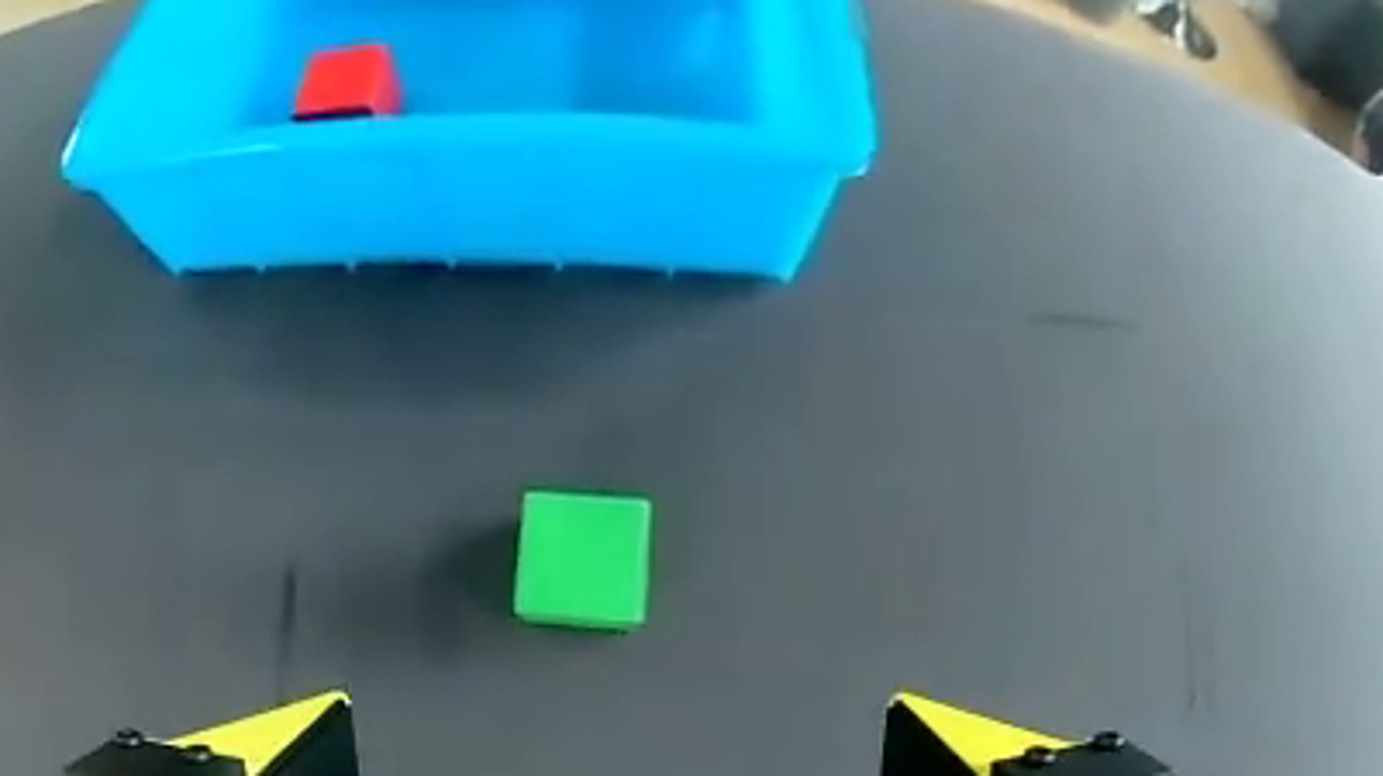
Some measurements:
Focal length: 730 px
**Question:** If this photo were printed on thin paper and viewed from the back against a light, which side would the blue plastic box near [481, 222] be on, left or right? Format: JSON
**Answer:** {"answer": "right"}

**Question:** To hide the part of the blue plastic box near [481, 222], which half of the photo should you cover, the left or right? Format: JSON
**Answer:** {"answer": "left"}

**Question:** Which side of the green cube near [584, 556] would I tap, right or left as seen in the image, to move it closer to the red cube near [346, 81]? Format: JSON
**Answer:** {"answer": "right"}

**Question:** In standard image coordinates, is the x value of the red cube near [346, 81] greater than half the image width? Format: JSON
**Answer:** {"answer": "no"}

